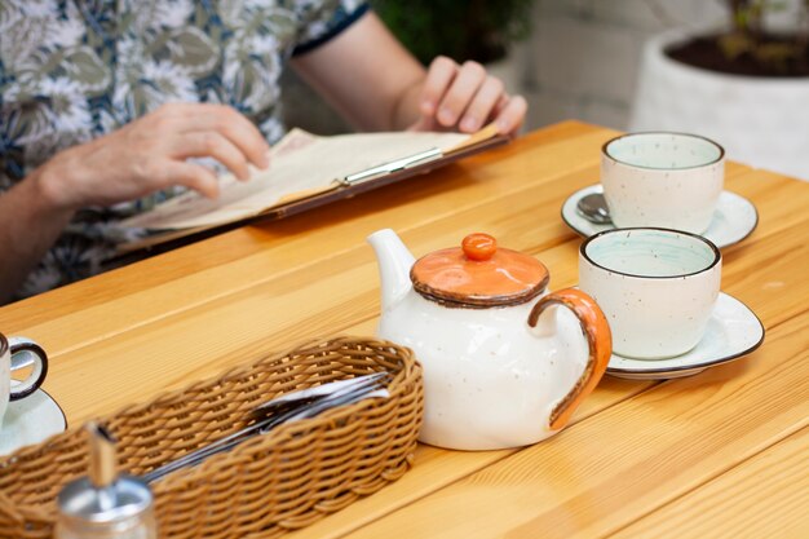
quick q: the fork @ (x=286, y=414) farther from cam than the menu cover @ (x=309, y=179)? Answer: No
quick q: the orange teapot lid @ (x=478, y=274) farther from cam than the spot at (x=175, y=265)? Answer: No
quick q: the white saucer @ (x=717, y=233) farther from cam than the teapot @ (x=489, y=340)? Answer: Yes
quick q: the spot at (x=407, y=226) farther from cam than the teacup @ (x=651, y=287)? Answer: Yes
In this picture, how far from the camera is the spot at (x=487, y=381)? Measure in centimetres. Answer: Depth: 102 cm.
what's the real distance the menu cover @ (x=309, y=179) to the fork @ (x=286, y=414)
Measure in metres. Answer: It comes to 0.50 m.
